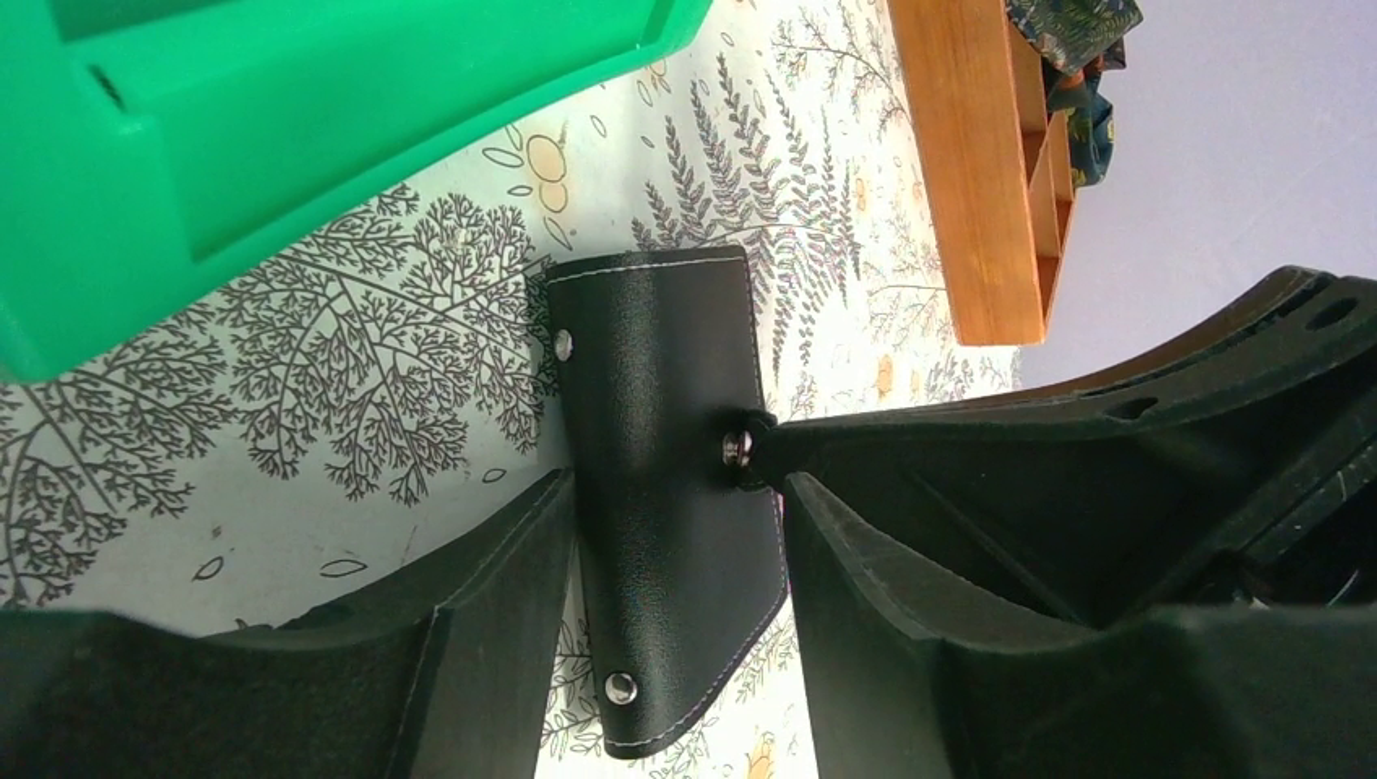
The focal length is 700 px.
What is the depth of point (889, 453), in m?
0.157
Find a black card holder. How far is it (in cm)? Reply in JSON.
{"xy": [651, 323], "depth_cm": 14.8}
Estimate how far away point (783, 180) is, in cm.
23.7
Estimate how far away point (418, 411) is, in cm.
12.3
